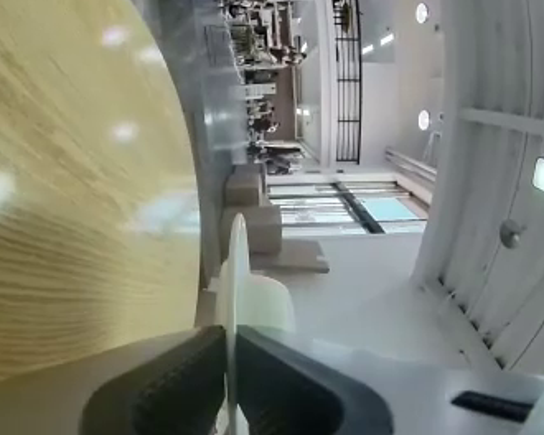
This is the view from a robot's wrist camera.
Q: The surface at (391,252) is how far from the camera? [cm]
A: I'd estimate 326.6 centimetres.
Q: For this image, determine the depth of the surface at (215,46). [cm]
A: 245.0 centimetres.
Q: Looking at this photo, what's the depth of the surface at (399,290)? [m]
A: The surface at (399,290) sits about 2.668 metres away.
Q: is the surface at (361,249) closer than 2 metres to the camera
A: no
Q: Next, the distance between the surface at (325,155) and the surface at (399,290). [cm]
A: Roughly 515.0 centimetres in a straight line.
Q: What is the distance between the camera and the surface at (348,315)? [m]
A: The surface at (348,315) sits about 2.405 metres away.
